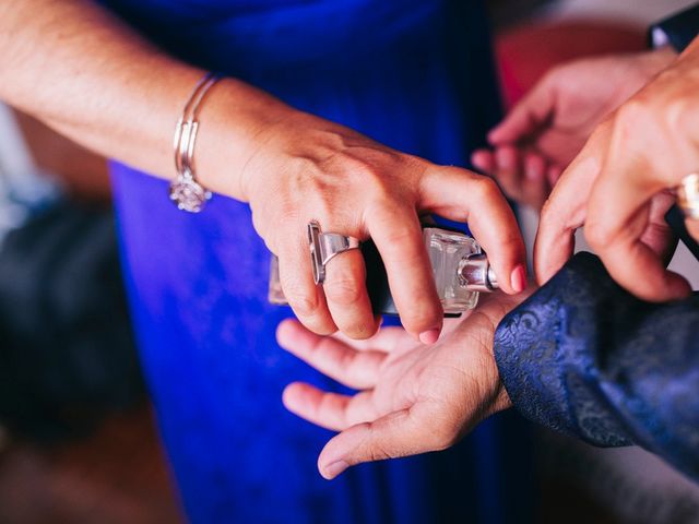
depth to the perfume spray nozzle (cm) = 50.4
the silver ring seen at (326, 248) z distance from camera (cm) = 47.6
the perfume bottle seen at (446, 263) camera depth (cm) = 50.5
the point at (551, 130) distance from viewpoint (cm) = 73.6
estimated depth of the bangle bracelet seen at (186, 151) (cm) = 54.6
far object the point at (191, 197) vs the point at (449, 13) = point at (449, 13)
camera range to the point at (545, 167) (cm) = 69.4
